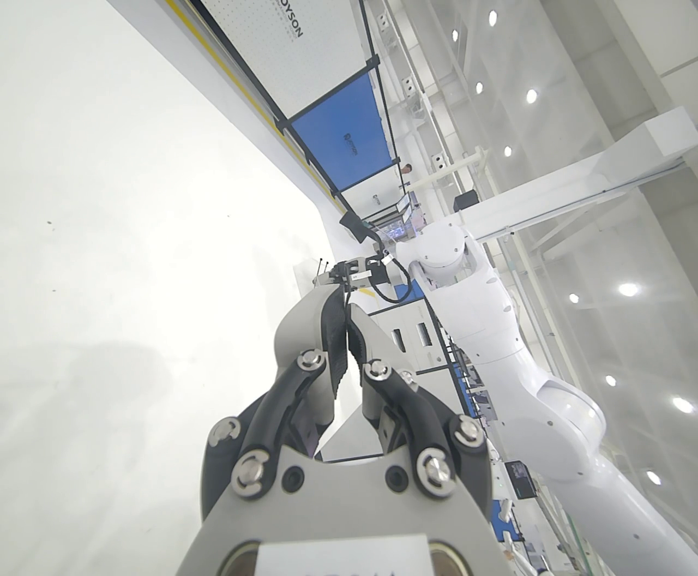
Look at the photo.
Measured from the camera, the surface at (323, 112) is 1.897 metres away.
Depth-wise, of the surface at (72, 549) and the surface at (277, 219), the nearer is the surface at (72, 549).
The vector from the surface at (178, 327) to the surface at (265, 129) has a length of 2.217 metres.
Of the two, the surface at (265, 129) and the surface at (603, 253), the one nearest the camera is the surface at (265, 129).
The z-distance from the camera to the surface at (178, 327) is 0.229 metres.
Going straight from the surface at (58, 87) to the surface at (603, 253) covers 4.119 metres.
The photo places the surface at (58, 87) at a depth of 0.194 metres.
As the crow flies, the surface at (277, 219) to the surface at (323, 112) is 1.897 metres.
